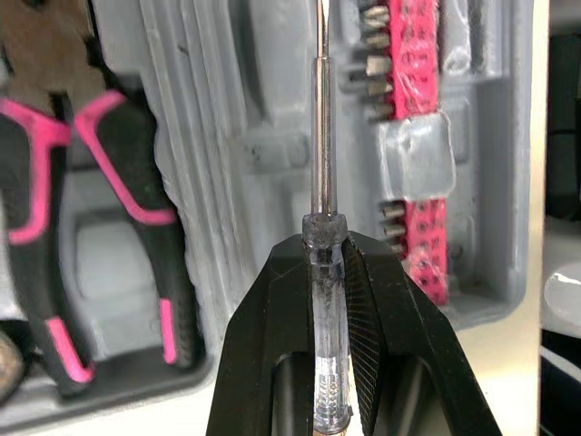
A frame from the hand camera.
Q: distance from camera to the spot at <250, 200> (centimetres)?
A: 12.9
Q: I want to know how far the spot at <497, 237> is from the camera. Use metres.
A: 0.149
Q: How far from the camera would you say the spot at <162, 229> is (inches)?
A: 4.8
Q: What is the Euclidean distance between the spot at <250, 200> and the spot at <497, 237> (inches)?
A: 4.1
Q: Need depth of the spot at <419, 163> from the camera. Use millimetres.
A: 135
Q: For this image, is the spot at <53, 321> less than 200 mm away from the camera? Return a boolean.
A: true
